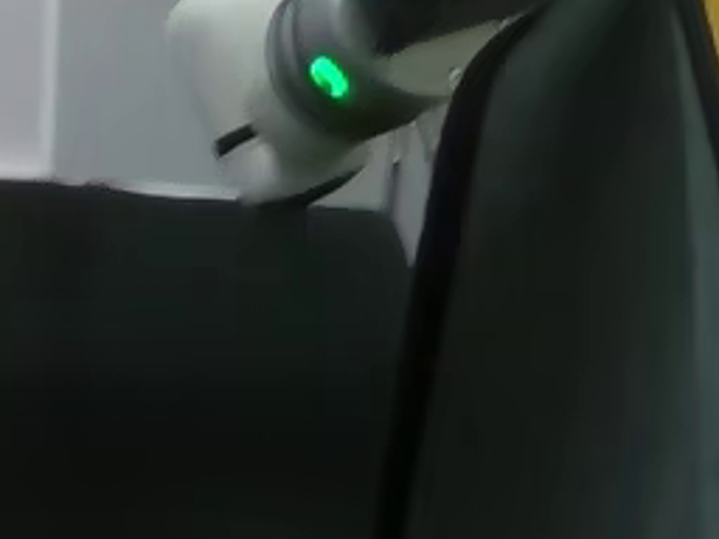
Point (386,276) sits 0.89m from the camera.
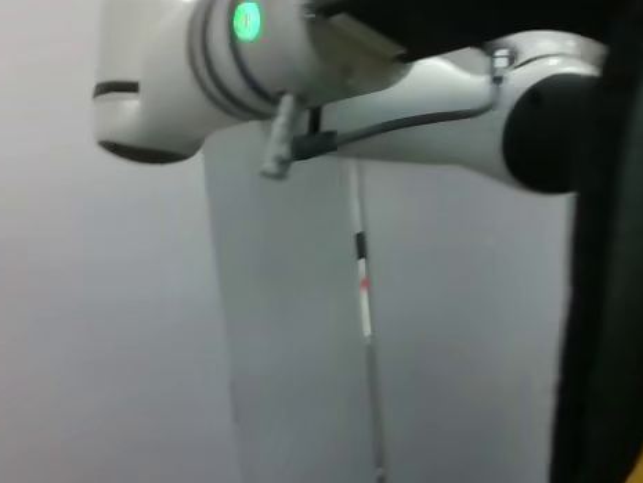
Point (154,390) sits 0.71m from the camera.
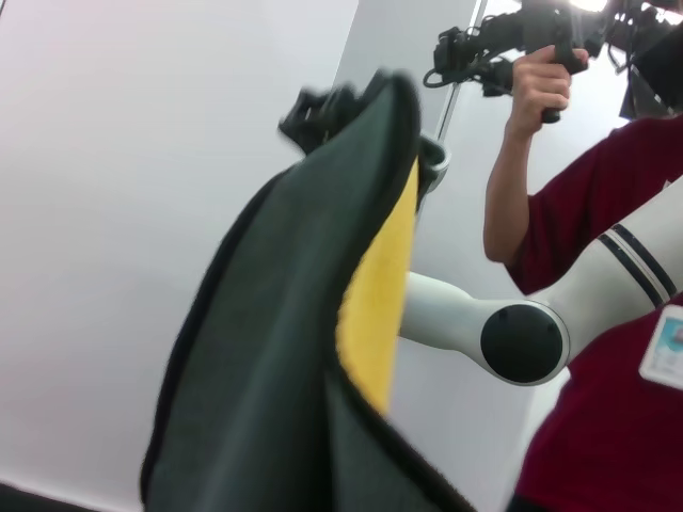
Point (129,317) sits 0.76m from the camera.
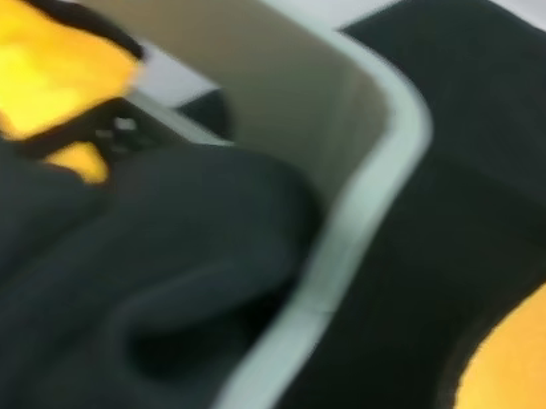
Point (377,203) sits 0.20m from the camera.
